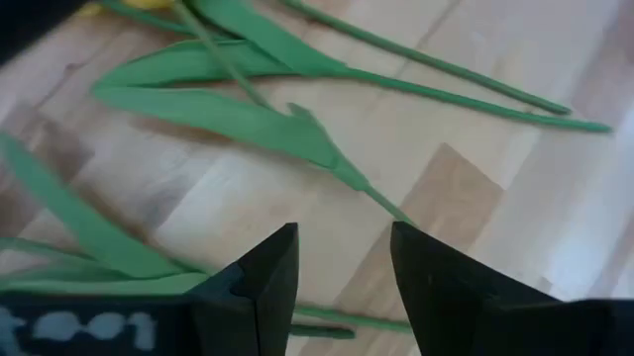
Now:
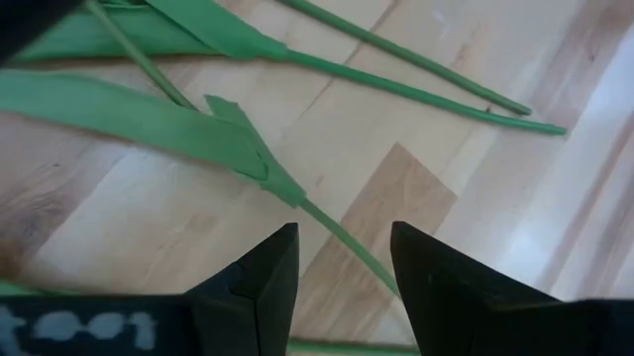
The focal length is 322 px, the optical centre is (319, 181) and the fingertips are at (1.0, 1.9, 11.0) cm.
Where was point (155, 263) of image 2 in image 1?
[242, 241]
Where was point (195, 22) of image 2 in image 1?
[279, 49]
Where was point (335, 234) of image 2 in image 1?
[395, 217]
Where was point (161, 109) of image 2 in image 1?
[251, 112]
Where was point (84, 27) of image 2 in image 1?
[203, 57]
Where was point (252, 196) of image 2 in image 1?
[324, 183]
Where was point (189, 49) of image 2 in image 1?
[275, 71]
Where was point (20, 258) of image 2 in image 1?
[146, 234]
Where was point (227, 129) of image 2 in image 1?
[301, 125]
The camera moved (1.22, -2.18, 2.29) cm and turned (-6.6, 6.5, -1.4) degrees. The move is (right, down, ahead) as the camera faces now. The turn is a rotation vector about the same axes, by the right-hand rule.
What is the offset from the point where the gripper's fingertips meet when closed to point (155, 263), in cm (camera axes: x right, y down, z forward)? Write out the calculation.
Match in image 1: (242, 241)
Lens distortion: small
Without the rotation = (242, 241) rotated by (6.6, -6.5, 1.4) degrees = (203, 202)
Shift in y = 202 - 263 = -61 px
Pixels from centre = 202 - 181 = 21 px
Depth = (focal length * move down - pixels from centre * move ahead) / shift = (322 * (-2.18) - 21 * 2.29) / (-61) = (-701.96 - 48.09) / (-61) = -750.05 / (-61) = 12.3 cm
Right of the camera = (x - centre x) * depth / focal length = (155 - 319) * 12.3 / 322 = -6.3 cm
Down from the camera = (y - centre y) * depth / focal length = (263 - 181) * 12.3 / 322 = 3.1 cm
Offset = (right, down, depth) - fingertips = (-6.3, 3.1, 12.3) - (1.0, 1.9, 11.0) = (-7.3, 1.2, 1.3) cm
Between the fingers? no
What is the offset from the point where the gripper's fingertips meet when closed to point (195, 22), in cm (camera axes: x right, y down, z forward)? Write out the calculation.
Match in image 1: (279, 49)
Lens distortion: small
Without the rotation = (279, 49) rotated by (6.6, -6.5, 1.4) degrees = (242, -2)
Shift in x = 242 - 195 = 47 px
Pixels from centre = 242 - 319 = -77 px
Depth = (focal length * move right - pixels from centre * move ahead) / shift = (322 * 1.22 - (-77) * 2.29) / 47 = (392.84 - (-176.33)) / 47 = 569.17 / 47 = 12.1 cm
Right of the camera = (x - centre x) * depth / focal length = (195 - 319) * 12.1 / 322 = -4.7 cm
Down from the camera = (y - centre y) * depth / focal length = (22 - 181) * 12.1 / 322 = -6.0 cm
Offset = (right, down, depth) - fingertips = (-4.7, -6.0, 12.1) - (1.0, 1.9, 11.0) = (-5.7, -7.9, 1.1) cm
Between the fingers? no
